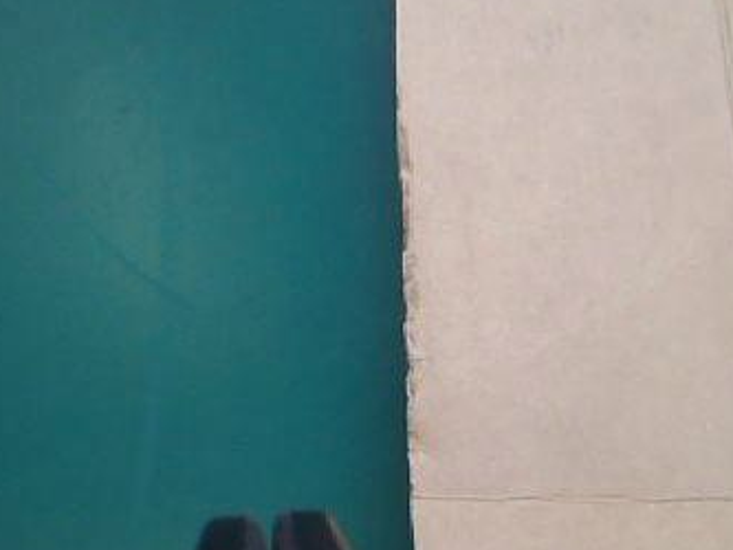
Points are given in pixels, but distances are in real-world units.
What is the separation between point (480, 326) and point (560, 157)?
5.9 cm

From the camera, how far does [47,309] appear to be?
371 mm

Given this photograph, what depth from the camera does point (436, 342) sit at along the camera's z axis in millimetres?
326

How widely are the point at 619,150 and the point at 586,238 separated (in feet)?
0.099

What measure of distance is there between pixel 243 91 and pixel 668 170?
0.473 ft

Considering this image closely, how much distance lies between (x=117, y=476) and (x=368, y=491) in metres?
0.084

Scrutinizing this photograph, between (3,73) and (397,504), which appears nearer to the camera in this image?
(397,504)

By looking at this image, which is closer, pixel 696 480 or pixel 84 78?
pixel 696 480

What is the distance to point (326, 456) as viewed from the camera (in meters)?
0.330

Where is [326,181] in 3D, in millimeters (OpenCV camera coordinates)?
(-13, -31, 362)

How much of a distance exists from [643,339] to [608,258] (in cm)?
2.6

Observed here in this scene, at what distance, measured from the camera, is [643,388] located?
1.025 ft

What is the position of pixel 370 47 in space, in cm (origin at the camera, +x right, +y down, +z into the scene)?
(0.1, -7.8, 37.5)

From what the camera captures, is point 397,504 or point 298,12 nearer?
point 397,504

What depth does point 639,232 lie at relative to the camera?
32.9 cm

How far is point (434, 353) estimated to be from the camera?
325 mm

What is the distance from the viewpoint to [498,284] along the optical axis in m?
0.329

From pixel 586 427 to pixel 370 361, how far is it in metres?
0.067

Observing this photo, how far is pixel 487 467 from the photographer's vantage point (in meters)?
0.309

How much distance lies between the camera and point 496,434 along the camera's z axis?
31.3 cm

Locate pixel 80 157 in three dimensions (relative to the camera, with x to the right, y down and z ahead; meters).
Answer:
(-0.104, -0.043, 0.389)
